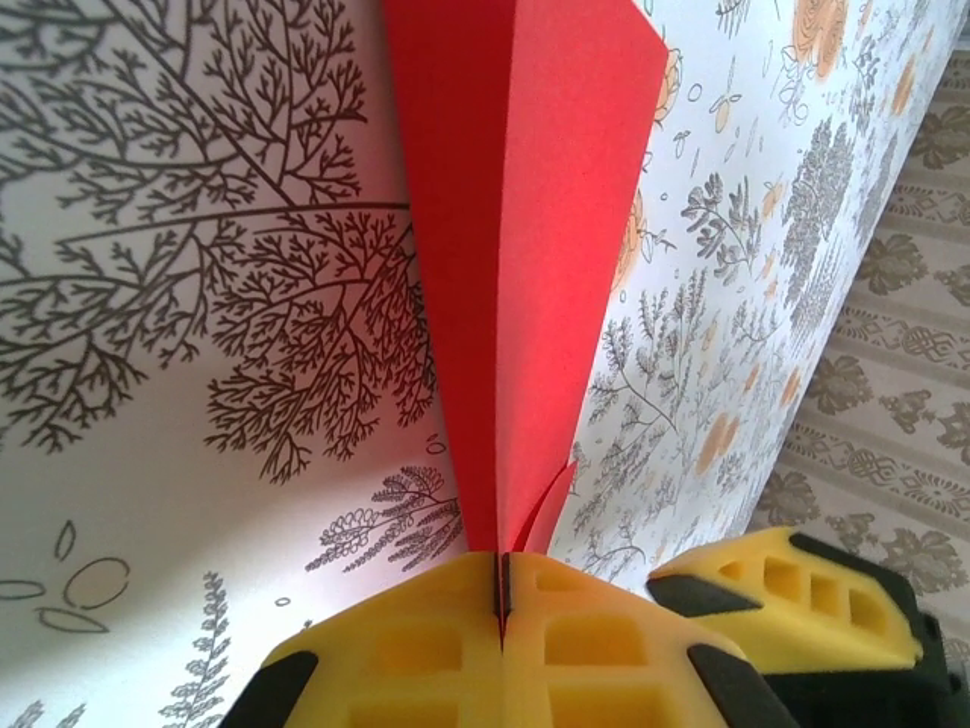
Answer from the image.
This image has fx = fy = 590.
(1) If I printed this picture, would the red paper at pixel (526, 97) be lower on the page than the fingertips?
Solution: No.
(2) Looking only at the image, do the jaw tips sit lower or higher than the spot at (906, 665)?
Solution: The jaw tips are higher in the image.
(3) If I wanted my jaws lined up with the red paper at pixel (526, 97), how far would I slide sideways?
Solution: Maybe 0.3 cm to the right.
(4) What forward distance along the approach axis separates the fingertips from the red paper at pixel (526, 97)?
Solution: About 2.4 cm, forward only.
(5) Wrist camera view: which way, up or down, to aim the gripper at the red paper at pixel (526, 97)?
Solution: The answer is up.
